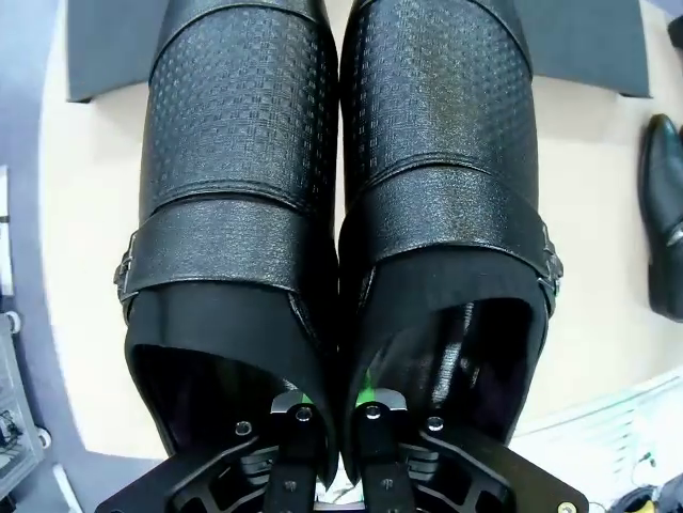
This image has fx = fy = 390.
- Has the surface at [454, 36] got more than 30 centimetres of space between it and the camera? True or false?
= false
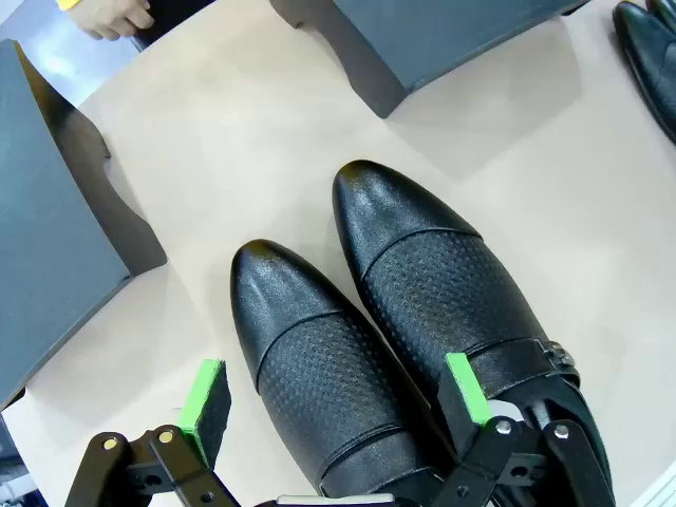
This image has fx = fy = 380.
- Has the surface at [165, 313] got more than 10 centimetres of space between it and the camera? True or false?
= true
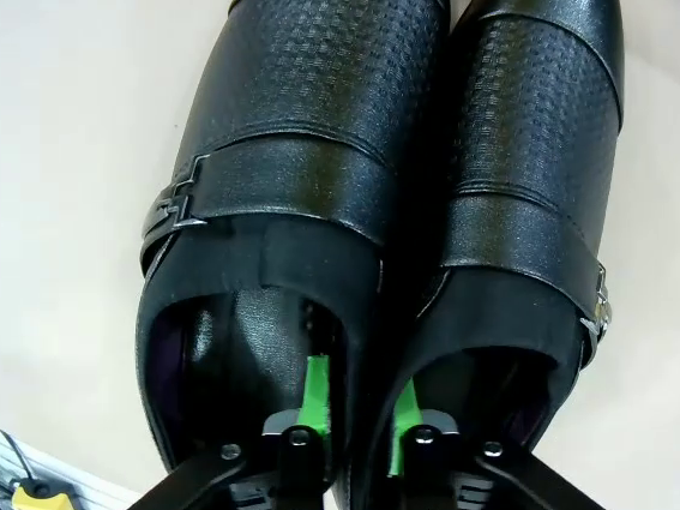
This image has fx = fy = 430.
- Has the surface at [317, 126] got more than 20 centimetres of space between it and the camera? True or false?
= false
